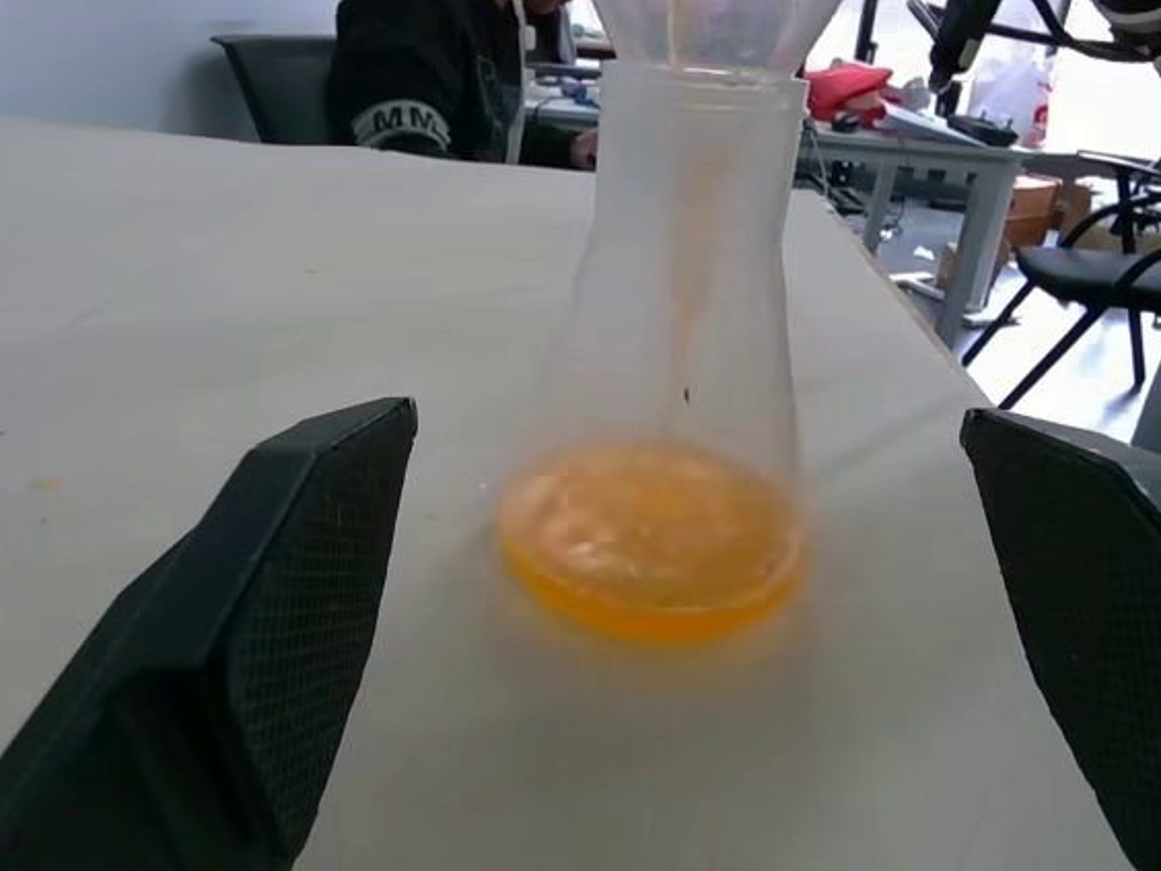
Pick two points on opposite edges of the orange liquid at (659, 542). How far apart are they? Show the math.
Physical size: about 9.0 cm
Opposite edges: (503, 542), (799, 542)
Apparent size = 799 - 503 = 296 px
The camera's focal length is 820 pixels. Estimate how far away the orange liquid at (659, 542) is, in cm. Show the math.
Distance = focal length * physical size / apparent size = 820 * 9.0 / 296 = 24.9 cm
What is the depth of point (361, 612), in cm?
8.2
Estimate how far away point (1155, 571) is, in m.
0.066
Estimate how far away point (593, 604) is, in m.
0.211
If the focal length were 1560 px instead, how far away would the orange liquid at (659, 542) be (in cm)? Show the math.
Distance = focal length * physical size / apparent size = 1560 * 9.0 / 296 = 47.4 cm
